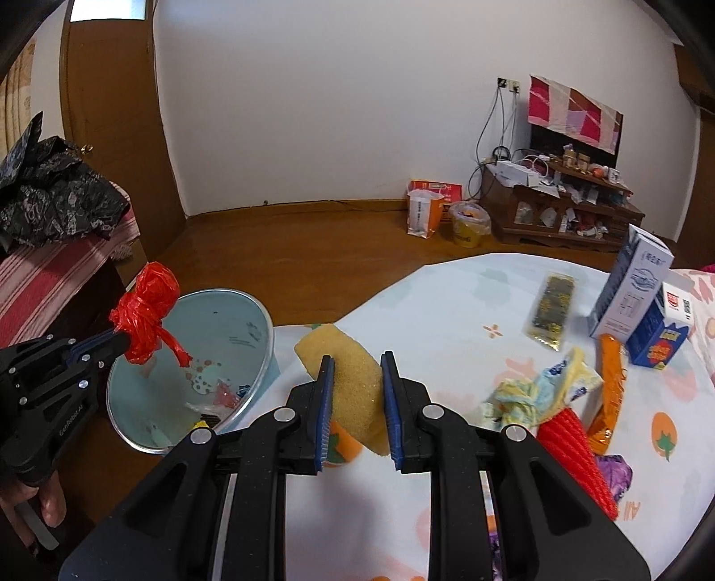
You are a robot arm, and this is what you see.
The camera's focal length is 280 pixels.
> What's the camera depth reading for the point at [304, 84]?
1.40 meters
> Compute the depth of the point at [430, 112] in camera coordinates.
1.48 meters
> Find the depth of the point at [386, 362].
0.11 meters
